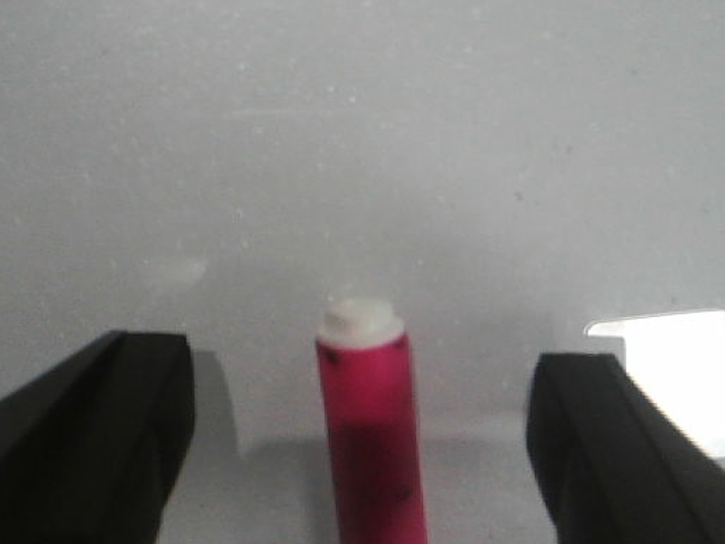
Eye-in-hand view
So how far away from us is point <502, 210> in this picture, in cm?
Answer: 12.6 centimetres
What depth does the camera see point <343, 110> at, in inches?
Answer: 4.8 inches
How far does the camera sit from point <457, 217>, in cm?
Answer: 12.6 centimetres
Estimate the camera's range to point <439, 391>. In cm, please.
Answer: 13.1 centimetres
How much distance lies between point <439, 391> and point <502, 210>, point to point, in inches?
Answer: 1.4 inches
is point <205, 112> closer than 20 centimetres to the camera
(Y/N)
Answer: Y
